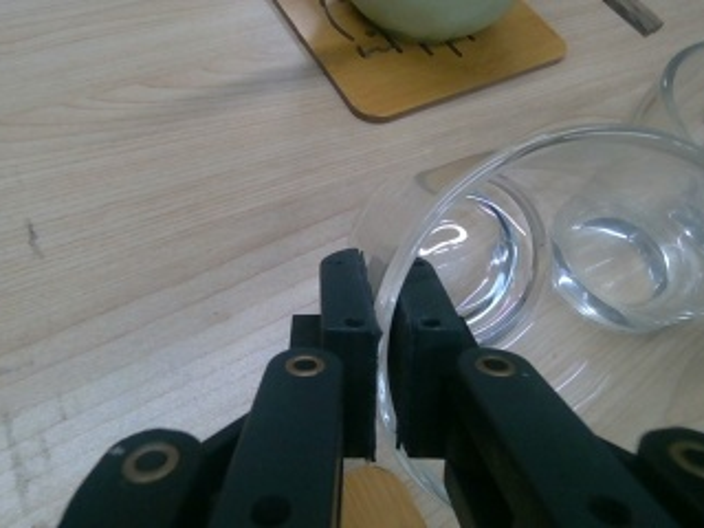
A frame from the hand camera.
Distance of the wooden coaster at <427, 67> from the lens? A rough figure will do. About 10 inches
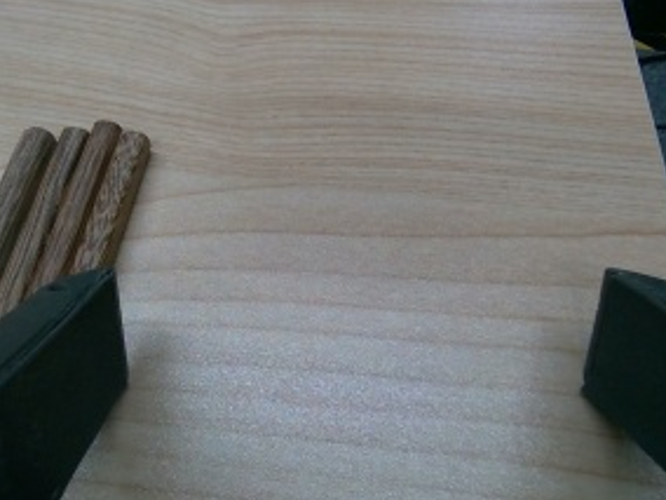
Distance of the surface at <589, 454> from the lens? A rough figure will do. About 4 inches
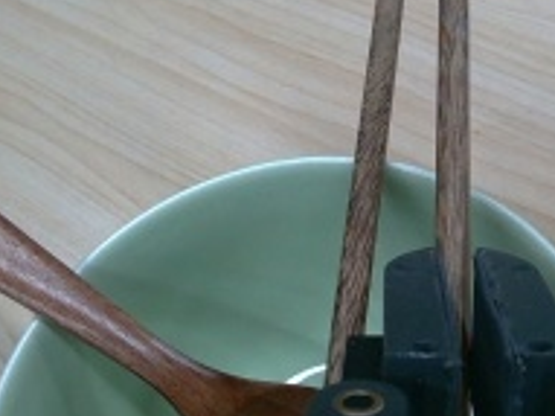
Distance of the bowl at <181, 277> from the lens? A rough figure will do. About 6 inches
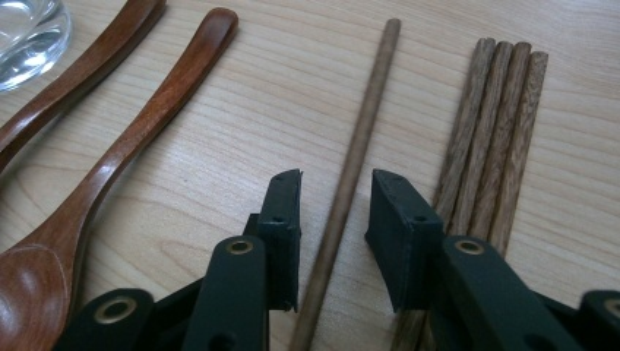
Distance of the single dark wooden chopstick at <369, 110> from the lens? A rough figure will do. About 5 inches
